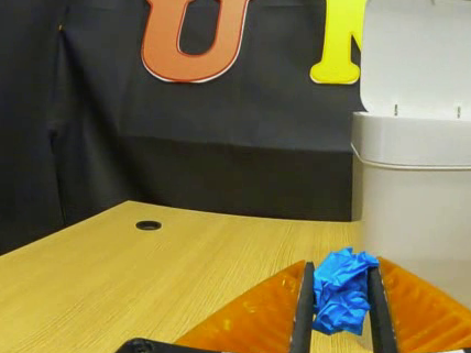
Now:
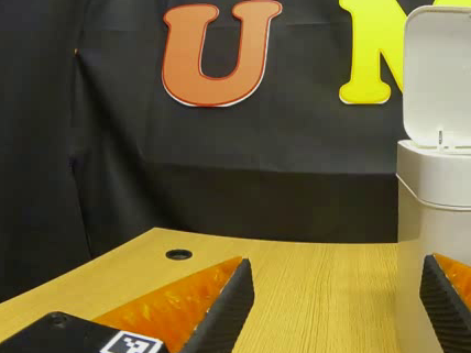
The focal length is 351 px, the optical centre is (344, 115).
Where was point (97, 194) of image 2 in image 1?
[73, 166]
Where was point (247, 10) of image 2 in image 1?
out of view
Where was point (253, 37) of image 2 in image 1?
[231, 17]
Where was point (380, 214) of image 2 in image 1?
[343, 193]
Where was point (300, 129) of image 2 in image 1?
[271, 106]
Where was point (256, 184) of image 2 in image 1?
[226, 159]
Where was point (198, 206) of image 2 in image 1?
[170, 180]
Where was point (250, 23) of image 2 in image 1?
[228, 4]
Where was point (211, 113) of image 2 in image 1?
[187, 89]
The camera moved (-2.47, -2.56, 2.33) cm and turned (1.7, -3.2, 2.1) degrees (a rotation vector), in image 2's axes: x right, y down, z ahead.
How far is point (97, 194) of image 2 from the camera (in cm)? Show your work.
Same point in image 1: (73, 166)
Lens distortion: too large to triangulate
Depth by eye: about 68.5 cm
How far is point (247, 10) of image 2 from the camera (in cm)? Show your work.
Same point in image 1: out of view, so can't triangulate
Depth by eye: about 73.5 cm
